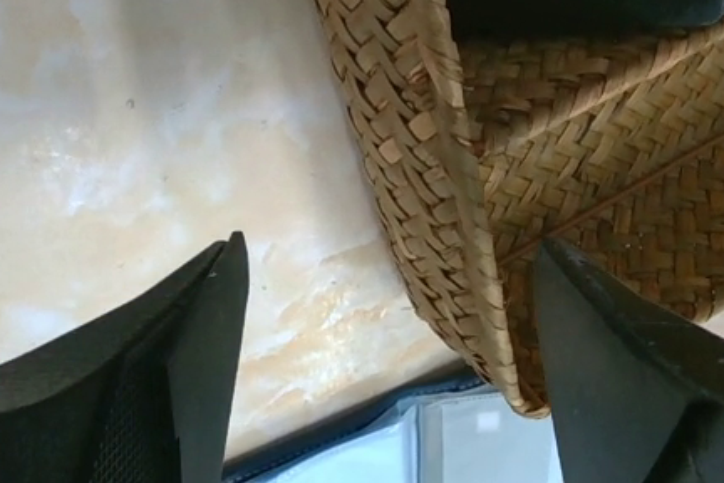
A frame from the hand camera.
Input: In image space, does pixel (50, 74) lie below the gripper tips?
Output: No.
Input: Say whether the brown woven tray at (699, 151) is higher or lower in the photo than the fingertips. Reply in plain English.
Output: In the photo, the brown woven tray at (699, 151) appears higher than the fingertips.
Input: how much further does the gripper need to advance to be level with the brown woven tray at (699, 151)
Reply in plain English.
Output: In the gripper's forward direction, the gap from the tips to the brown woven tray measures 10cm.
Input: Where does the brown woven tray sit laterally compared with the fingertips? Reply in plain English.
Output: With respect to the gripper tips, the lateral displacement of the brown woven tray is 12cm right.
